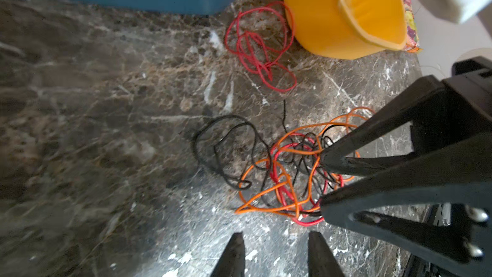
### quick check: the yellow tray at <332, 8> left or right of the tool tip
right

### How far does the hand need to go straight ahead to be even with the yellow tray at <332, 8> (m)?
0.127 m

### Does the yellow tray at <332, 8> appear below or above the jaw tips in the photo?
above

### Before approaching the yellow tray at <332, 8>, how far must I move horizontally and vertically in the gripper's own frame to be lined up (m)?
0.047 m right, then 0.089 m up

